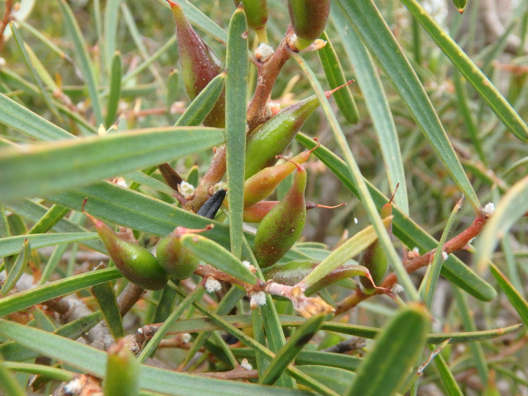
Kindly provide the distance between point (231, 102) and the linear leaf blade at (376, 107). [cm]
Answer:
Just about 3.1cm.
need distance the red-tinged seed pod at (376, 254) to the narrow green leaf at (236, 123)
[cm]
Answer:
Close to 3.6cm.
I want to know how far the red-tinged seed pod at (376, 254) is from the camera. [cm]
Answer:
I'd estimate 10.2cm.
Which is farther away in this picture, point (117, 143) or the linear leaf blade at (376, 107)?
Answer:
It would be the linear leaf blade at (376, 107).
